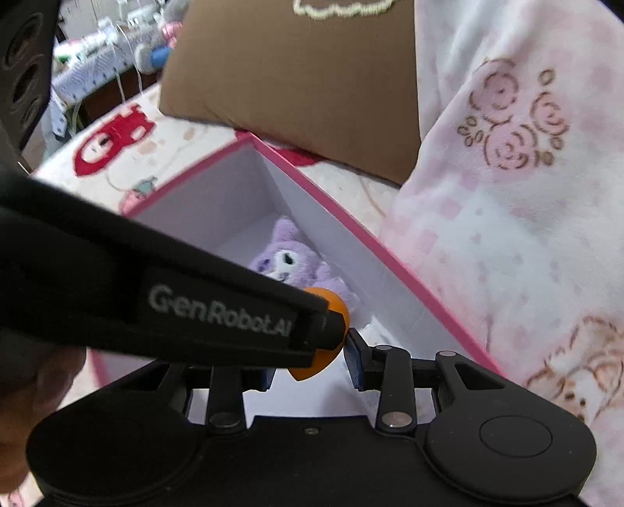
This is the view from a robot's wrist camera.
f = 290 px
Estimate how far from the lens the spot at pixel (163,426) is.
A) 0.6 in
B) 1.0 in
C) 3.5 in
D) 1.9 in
D
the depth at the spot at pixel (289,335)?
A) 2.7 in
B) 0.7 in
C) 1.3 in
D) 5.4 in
A
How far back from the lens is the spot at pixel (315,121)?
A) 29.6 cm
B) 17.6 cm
A
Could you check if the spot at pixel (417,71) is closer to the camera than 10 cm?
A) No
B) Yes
A
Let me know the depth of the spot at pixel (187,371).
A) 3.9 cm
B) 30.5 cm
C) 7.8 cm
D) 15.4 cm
C
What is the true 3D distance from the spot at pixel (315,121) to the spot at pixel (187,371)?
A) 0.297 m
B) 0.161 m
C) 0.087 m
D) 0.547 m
A
